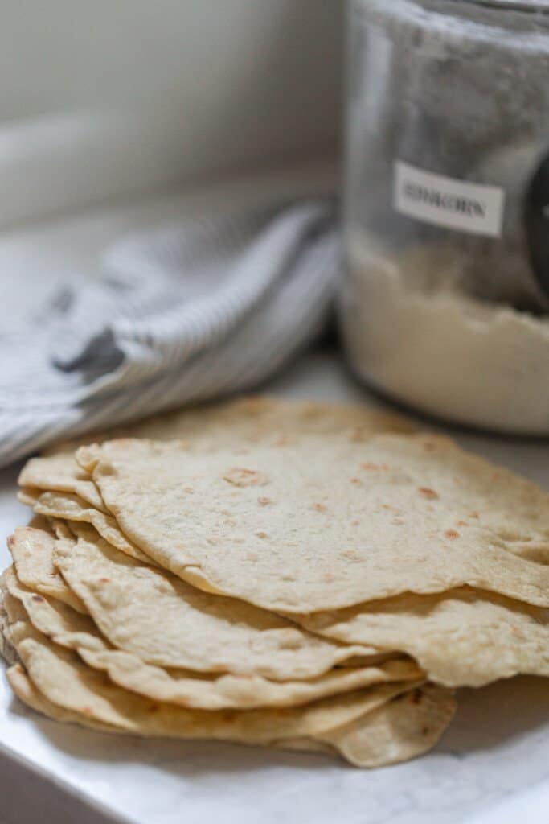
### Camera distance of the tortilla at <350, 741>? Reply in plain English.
65.6 cm.

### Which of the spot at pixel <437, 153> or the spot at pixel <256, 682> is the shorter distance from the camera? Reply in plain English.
The spot at pixel <256, 682> is closer.

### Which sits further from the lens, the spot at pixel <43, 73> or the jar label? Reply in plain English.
Looks like the spot at pixel <43, 73>.

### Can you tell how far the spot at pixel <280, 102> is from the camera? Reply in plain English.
110.2 cm.

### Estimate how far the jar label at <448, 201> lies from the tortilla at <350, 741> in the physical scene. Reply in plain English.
I get 28.5 cm.

